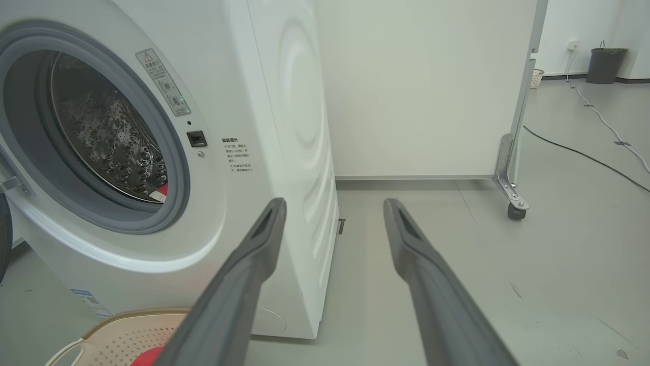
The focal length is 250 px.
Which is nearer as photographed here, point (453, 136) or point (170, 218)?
point (170, 218)

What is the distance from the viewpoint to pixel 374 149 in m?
0.918

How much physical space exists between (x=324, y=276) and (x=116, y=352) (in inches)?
18.15

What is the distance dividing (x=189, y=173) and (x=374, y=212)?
68.3 cm

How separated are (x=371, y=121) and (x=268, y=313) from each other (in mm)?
685

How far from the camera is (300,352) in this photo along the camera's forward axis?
0.533m

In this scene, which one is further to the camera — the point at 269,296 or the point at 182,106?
the point at 269,296

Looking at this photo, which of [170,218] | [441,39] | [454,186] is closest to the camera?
[170,218]

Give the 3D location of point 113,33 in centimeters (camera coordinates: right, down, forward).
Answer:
(-23.3, -19.0, 27.0)

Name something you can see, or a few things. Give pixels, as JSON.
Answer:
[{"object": "cable", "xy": [584, 154]}, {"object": "dark bin", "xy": [606, 65]}]

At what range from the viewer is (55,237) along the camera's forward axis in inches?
18.34

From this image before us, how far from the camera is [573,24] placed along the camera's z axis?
8.174 ft

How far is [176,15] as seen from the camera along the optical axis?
242 mm

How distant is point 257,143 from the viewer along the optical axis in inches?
11.67

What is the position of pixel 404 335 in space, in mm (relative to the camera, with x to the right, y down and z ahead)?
(180, 289, 532)

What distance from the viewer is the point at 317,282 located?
535mm

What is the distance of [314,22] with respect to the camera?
574 millimetres

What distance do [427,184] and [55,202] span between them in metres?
1.099
